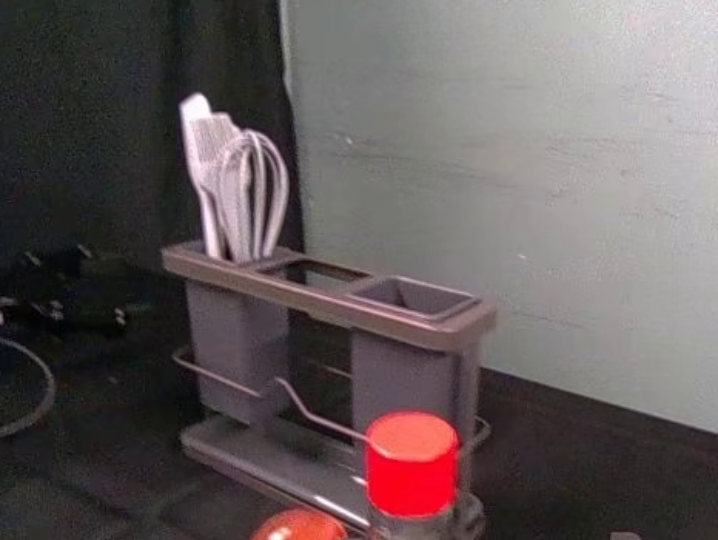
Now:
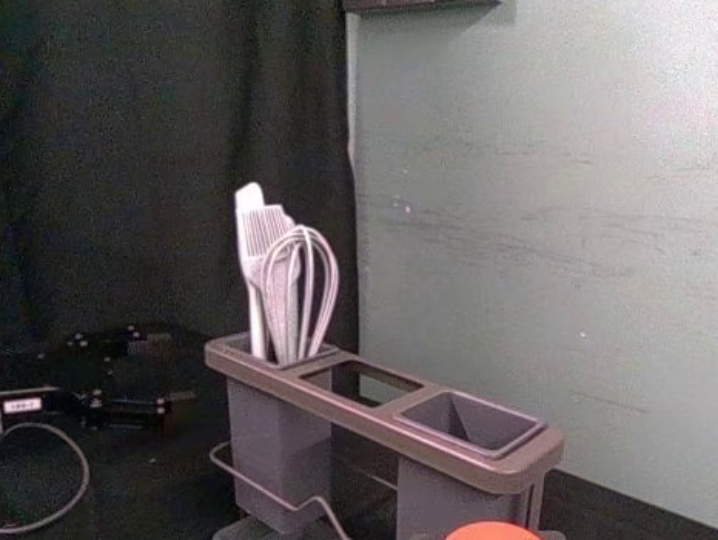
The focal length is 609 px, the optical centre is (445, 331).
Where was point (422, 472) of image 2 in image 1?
[373, 341]
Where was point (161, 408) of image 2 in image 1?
[120, 318]
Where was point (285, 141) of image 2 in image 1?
[221, 72]
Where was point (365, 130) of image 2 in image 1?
[302, 60]
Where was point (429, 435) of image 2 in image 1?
[376, 307]
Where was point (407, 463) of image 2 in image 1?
[359, 335]
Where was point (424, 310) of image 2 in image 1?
[370, 241]
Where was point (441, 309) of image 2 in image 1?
[386, 239]
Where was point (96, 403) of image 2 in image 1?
[56, 315]
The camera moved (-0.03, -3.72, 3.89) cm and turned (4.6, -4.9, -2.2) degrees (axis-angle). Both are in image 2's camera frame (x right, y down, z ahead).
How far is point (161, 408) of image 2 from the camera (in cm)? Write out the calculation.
Match in image 1: (120, 318)
Lens distortion: small
Without the rotation = (120, 318) rotated by (-4.6, 4.9, 2.2) degrees = (184, 355)
Parallax in y = 355 - 408 = -53 px
Pixels from centre = 355 - 331 = 24 px
Depth = (focal length * move down - pixels from centre * move ahead) / parallax = (609 * (-3.72) - 24 * 3.89) / (-53) = (-2265.48 - 93.36) / (-53) = -2358.84 / (-53) = 44.5 cm
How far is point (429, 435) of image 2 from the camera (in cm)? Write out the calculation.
Match in image 1: (376, 307)
Lens distortion: small
Without the rotation = (376, 307) rotated by (-4.6, 4.9, 2.2) degrees = (428, 354)
Parallax in y = 354 - 435 = -81 px
Pixels from centre = 354 - 331 = 23 px
Depth = (focal length * move down - pixels from centre * move ahead) / parallax = (609 * (-3.72) - 23 * 3.89) / (-81) = (-2265.48 - 89.47) / (-81) = -2354.95 / (-81) = 29.1 cm
